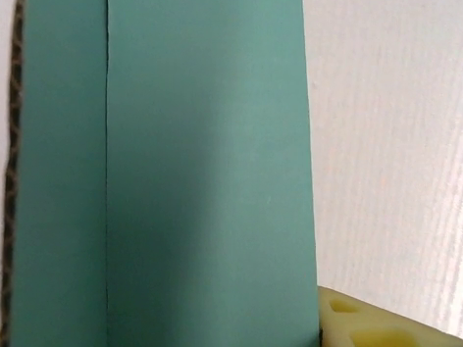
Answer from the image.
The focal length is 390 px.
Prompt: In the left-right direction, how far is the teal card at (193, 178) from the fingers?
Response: 0.004m left

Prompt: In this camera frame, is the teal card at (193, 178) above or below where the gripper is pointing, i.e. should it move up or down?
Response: up

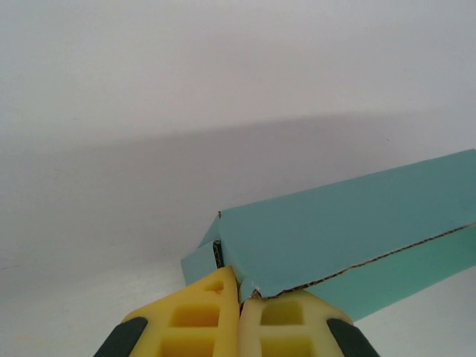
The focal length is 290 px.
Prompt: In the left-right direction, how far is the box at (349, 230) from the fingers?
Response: 0.037m right

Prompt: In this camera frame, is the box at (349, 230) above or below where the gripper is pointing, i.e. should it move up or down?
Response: up

